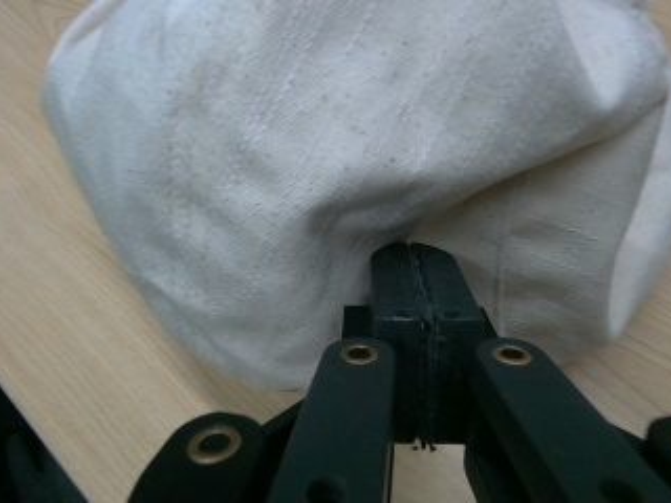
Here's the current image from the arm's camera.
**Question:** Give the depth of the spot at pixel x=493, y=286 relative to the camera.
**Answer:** 4.1 in

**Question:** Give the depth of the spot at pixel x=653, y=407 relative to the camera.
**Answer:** 5.1 in

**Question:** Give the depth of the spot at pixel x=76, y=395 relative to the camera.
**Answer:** 6.2 in

